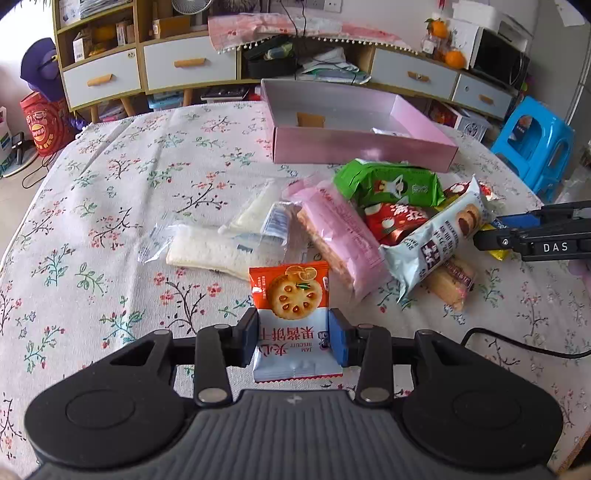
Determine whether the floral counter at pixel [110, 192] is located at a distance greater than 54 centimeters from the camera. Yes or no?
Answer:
no
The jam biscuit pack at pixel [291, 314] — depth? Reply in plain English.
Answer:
Its depth is about 14.8 centimeters.
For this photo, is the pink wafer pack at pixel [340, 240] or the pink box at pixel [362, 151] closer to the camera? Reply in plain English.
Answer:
I'd say the pink wafer pack.
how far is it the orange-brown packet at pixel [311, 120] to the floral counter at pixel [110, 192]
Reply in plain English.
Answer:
roughly 27.6 centimeters
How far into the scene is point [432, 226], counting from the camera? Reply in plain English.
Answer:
18.5 centimeters, roughly.
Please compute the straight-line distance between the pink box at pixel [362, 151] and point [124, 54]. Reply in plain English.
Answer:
Around 104.2 centimeters.
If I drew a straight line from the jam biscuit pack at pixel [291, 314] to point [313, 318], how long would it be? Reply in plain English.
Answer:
About 1.2 centimeters.
